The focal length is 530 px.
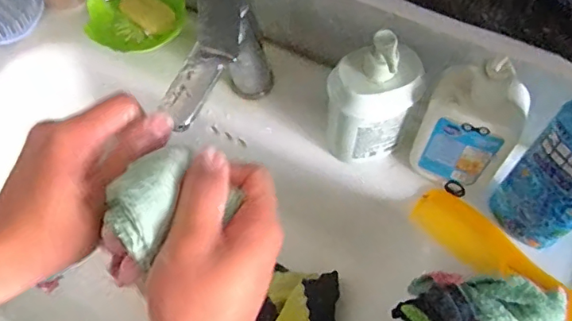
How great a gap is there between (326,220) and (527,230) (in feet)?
0.697

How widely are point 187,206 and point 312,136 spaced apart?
1.071ft

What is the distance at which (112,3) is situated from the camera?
0.622 m

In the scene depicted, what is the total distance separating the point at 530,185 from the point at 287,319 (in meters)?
0.276

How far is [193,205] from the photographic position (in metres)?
0.285

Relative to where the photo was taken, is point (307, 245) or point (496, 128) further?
point (307, 245)

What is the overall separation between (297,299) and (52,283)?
0.282m

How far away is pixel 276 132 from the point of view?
1.966 feet

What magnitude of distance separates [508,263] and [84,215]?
402mm

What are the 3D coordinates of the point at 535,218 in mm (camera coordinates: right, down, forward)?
(226, 53, 477)

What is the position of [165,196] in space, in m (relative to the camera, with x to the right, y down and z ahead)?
(-0.065, 0.020, 0.286)

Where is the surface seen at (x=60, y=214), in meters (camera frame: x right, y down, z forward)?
(-0.126, 0.030, 0.294)

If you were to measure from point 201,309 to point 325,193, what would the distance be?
1.130 ft

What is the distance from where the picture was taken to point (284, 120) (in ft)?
1.973

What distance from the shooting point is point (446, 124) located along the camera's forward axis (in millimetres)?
475

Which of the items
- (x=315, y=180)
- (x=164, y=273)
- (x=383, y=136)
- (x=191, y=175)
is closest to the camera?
(x=164, y=273)

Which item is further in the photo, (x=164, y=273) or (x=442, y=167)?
(x=442, y=167)

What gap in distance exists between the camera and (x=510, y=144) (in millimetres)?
463

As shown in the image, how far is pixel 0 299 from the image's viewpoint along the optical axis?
0.961 feet

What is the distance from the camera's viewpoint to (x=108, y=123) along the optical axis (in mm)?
304

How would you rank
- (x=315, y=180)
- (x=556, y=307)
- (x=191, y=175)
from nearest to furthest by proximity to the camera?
(x=191, y=175) → (x=556, y=307) → (x=315, y=180)

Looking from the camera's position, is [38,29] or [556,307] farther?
[38,29]

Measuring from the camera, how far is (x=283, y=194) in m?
0.620
